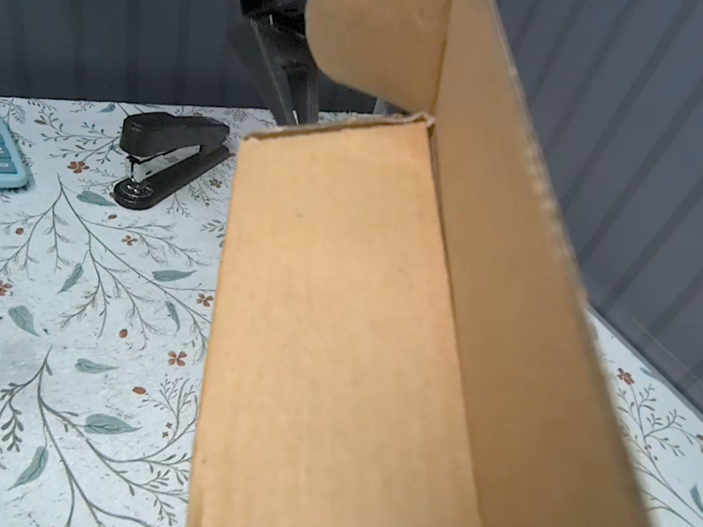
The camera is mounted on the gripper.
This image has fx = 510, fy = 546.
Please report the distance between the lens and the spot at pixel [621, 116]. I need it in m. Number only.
0.579

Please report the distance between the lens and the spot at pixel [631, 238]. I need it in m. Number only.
0.578

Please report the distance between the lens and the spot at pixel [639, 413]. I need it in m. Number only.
0.461

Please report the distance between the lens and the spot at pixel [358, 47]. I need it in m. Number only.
0.130

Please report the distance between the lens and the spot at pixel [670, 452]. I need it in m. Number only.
0.435

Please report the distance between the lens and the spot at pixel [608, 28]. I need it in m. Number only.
0.587

